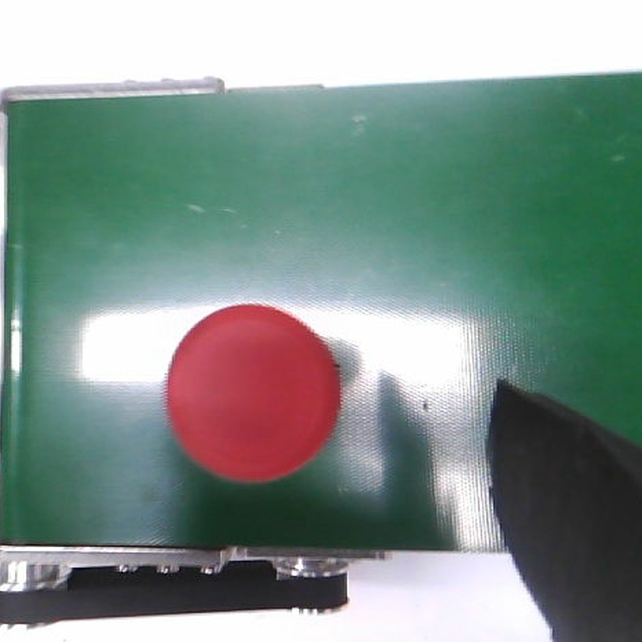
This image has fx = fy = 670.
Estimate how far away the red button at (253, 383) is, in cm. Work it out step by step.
True span ≈ 3.6 cm
Edge pixels: (253, 305), (253, 481)
Apparent span = 481 - 305 = 176 px
Distance = focal length × true span / apparent span = 670 × 3.6 / 176 = 13.7 cm
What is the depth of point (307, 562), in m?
0.22
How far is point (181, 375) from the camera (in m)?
0.14
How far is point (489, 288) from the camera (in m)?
0.21
